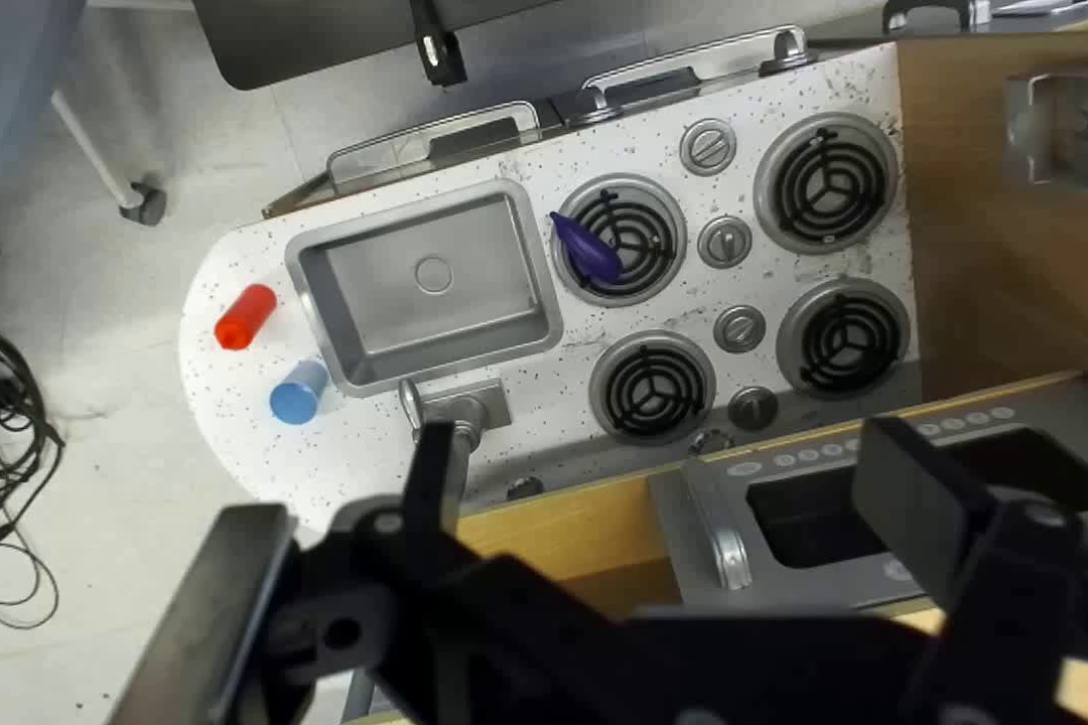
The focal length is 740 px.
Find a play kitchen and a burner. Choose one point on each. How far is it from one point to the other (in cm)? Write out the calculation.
Play kitchen: pixel (590, 273), depth: about 74.1 cm
Burner: pixel (622, 207), depth: about 72.4 cm
Difference in the image plane: about 6.9 cm
Depth difference = 74.1 - 72.4 = 1.7 cm
Total distance = sqrt(difference in the image plane^2 + depth difference^2) = sqrt(6.9^2 + 1.7^2) = 7.1 cm
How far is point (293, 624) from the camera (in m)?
0.108
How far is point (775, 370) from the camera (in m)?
0.799
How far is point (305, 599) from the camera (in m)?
0.108
